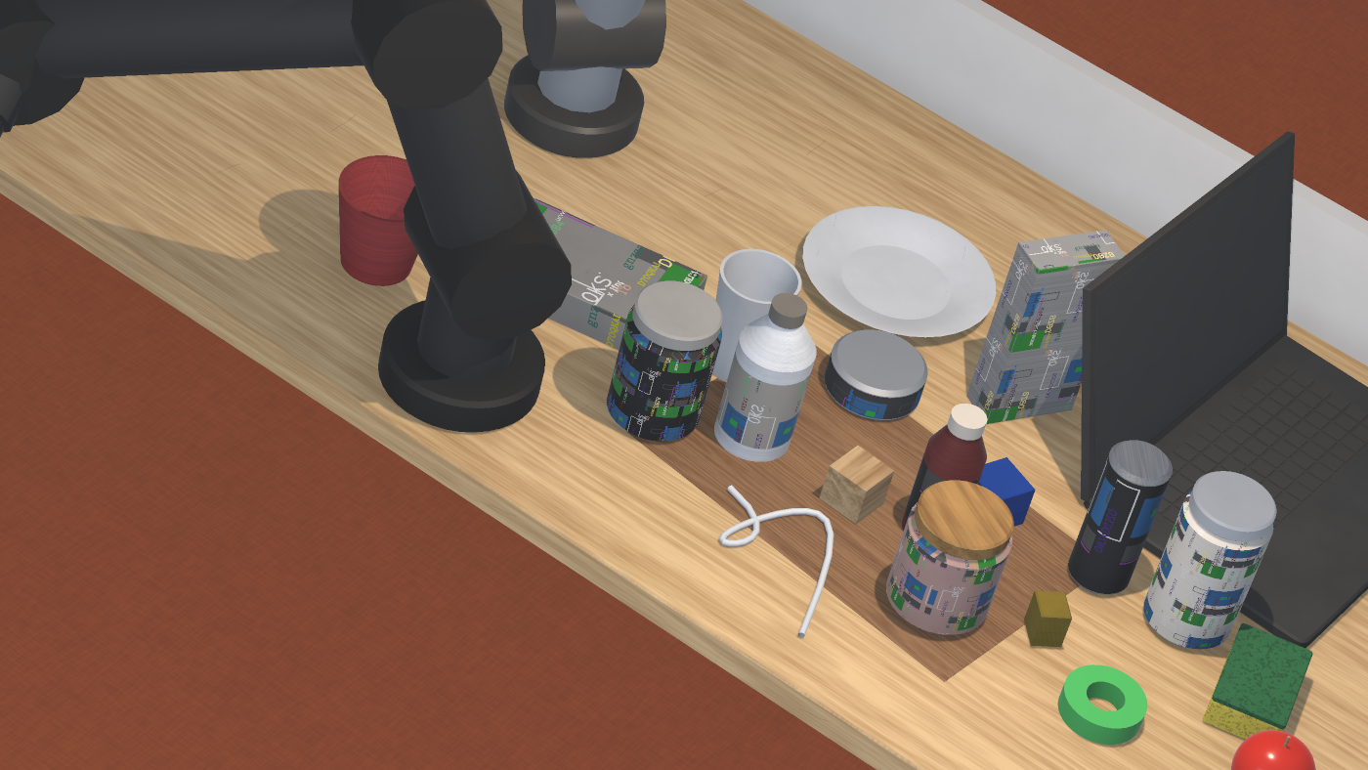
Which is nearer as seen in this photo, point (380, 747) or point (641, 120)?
point (641, 120)

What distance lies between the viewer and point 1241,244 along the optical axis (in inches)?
129.05

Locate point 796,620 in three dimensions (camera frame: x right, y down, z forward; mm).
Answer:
(91, 189, 3023)

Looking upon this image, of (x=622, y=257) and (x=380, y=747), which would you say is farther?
(x=380, y=747)

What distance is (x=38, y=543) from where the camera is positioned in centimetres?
388.0

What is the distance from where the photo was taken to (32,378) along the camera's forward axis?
4.060 meters

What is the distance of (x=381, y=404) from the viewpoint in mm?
3113

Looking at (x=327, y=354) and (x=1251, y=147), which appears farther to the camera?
(x=1251, y=147)

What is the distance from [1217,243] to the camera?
3239 mm

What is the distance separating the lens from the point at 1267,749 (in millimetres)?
2936

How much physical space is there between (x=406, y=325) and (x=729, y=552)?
13.14 inches

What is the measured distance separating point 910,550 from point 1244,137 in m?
1.964

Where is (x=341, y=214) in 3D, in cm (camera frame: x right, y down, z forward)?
(-29.0, -14.4, 319.0)

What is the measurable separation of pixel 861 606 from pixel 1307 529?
1.394 feet

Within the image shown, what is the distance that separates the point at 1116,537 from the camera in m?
3.068

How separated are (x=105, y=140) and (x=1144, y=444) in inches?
37.30

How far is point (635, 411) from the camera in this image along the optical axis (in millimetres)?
3123
